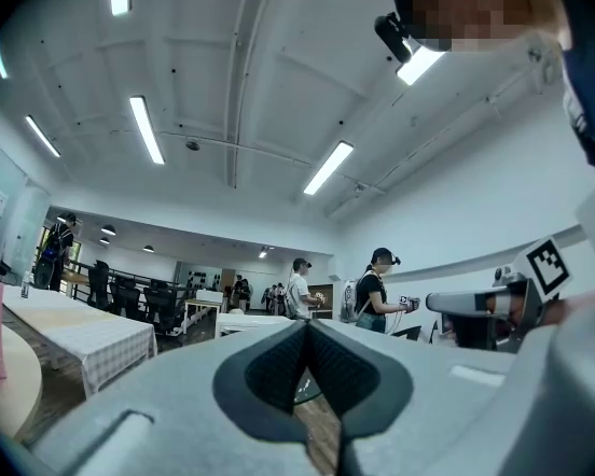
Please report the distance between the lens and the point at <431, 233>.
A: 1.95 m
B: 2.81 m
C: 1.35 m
A
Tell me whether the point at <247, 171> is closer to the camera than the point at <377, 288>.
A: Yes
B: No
B
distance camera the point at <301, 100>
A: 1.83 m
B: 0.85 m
A
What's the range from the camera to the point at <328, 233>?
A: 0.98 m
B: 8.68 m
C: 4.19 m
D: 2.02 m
C
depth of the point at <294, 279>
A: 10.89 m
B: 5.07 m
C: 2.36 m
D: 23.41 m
C
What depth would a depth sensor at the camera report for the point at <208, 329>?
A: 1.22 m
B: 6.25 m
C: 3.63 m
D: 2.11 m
C
